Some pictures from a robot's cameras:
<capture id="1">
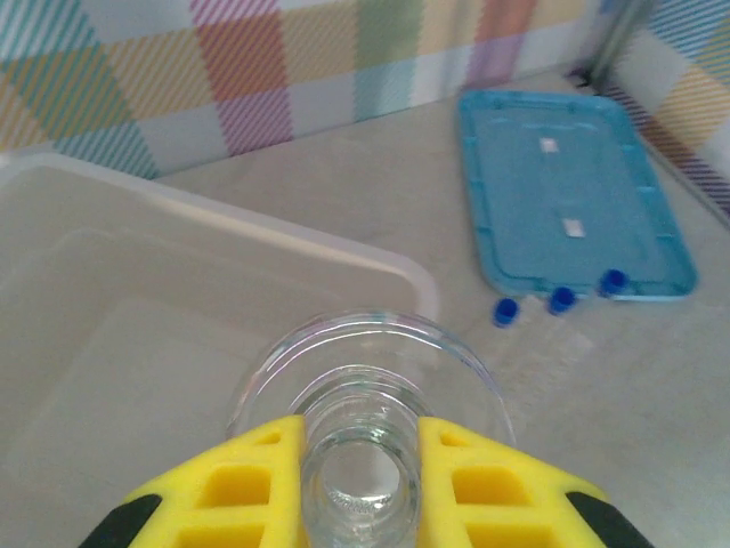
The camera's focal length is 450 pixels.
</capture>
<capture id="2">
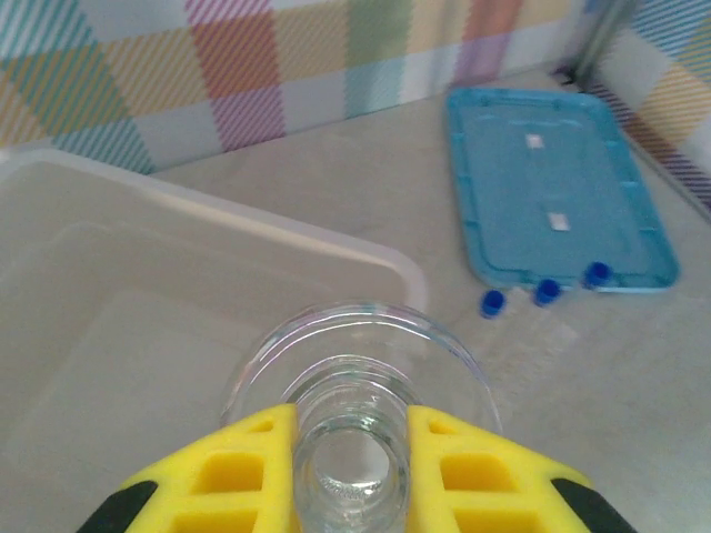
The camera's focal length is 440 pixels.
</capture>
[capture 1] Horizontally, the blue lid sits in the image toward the right.
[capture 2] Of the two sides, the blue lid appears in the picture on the right.
